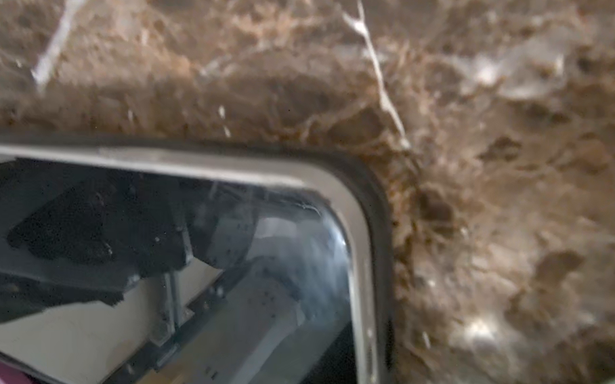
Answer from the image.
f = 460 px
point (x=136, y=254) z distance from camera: 10.9 cm
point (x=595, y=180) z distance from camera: 7.0 cm
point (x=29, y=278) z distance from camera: 13.5 cm
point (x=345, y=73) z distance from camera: 8.3 cm
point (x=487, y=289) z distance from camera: 8.5 cm
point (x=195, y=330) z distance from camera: 10.9 cm
